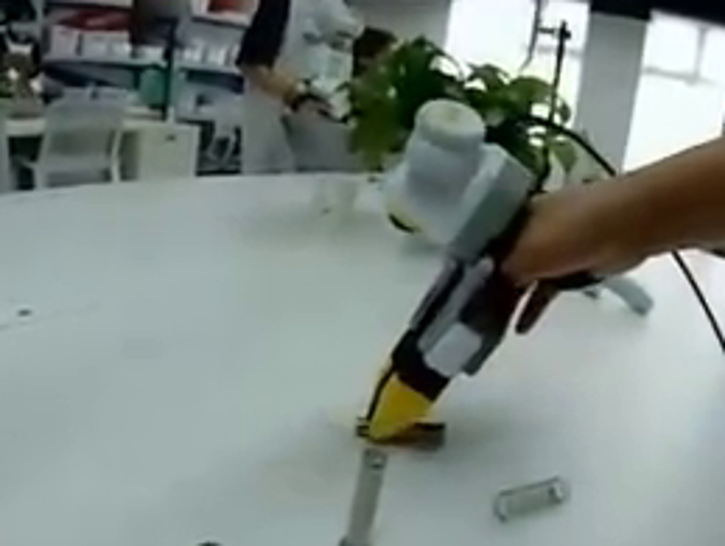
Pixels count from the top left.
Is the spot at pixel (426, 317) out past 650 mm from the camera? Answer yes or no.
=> No.
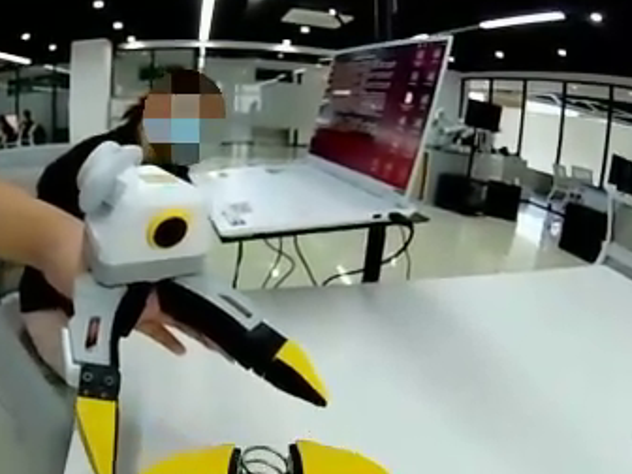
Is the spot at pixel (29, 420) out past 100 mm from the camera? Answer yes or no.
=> Yes.
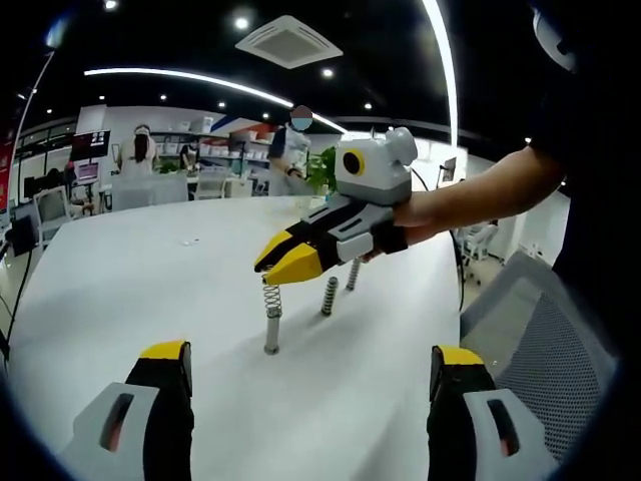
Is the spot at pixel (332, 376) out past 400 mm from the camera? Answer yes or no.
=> No.
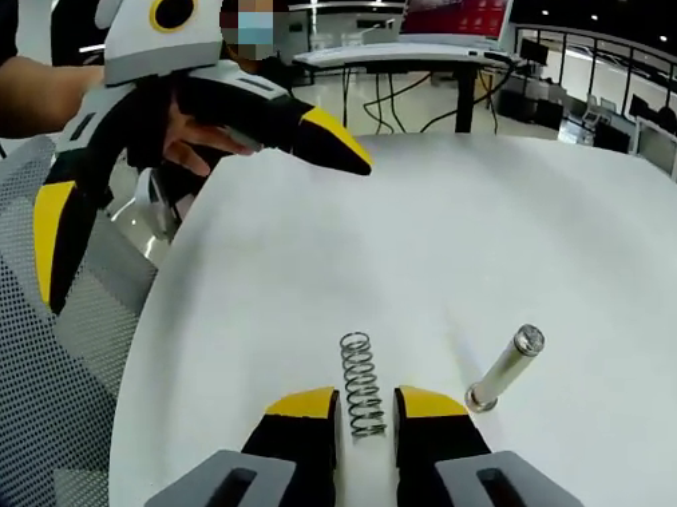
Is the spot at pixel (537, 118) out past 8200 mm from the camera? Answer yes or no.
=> No.
